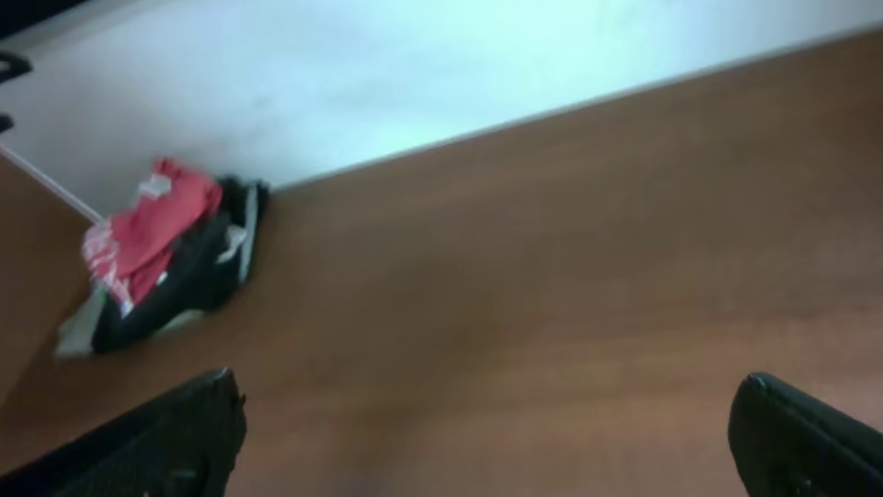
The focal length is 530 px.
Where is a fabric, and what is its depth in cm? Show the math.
Pixel: (126, 247)
Endpoints: (101, 279), (205, 176)
Apparent size = √((205 - 101)² + (279 - 176)²) = 146 px
Actual size ≈ 21.0 cm
Distance from the camera = focal length × actual size / apparent size = 530 × 21.0 / 146 = 76.2 cm
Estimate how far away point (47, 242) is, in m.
0.98
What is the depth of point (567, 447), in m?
0.49
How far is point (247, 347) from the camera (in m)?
0.73
